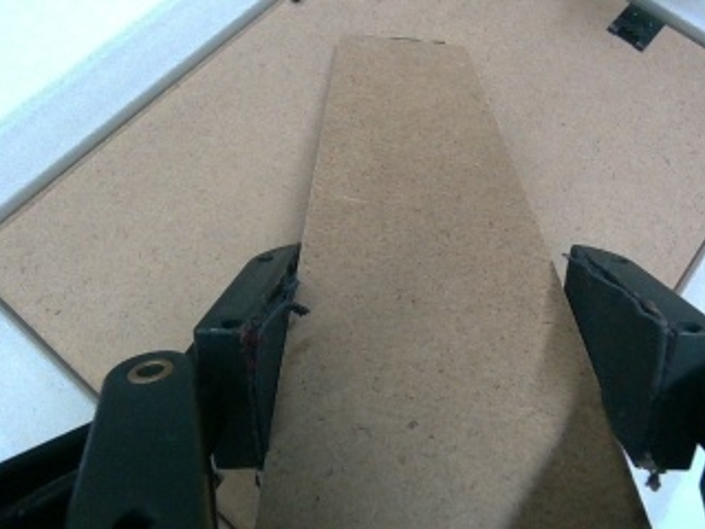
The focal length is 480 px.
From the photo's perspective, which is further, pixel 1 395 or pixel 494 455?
pixel 1 395

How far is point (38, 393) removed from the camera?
4.45 inches

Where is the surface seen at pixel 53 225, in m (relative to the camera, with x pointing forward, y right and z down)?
(0.134, -0.079, -0.010)

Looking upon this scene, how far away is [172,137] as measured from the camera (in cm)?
14.6

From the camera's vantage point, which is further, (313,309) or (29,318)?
(29,318)

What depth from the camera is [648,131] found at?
159mm

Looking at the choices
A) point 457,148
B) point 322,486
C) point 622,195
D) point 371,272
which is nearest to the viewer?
point 322,486

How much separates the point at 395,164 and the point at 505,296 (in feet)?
0.13

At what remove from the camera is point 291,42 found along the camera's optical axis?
6.52 inches

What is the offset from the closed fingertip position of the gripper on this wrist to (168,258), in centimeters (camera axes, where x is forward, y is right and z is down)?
(1.7, -6.7, -0.9)

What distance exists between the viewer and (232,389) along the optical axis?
0.07m

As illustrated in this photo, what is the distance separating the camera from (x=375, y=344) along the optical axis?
76mm

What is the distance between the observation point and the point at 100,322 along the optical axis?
0.400 ft

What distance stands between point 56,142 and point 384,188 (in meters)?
0.12

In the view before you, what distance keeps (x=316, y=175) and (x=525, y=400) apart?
6.1 centimetres

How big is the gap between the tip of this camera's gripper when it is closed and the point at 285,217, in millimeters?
48

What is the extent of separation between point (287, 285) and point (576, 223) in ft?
0.29

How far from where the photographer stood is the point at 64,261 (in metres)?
0.13

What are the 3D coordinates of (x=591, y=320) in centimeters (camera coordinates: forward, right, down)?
(8.0, 4.2, 1.0)

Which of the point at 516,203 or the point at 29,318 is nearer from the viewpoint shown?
the point at 516,203

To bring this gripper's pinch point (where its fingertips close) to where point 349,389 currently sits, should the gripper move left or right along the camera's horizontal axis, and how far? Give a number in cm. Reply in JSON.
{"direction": "left", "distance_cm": 2.0}

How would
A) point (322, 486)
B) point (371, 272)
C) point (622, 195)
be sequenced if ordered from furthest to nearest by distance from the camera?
point (622, 195) → point (371, 272) → point (322, 486)

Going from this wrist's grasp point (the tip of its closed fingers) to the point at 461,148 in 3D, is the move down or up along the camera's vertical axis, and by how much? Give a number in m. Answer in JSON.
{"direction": "up", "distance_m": 0.035}

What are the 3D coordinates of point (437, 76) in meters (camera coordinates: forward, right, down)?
(0.139, 0.025, -0.056)

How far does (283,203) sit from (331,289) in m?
0.06

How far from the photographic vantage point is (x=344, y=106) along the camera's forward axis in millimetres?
124
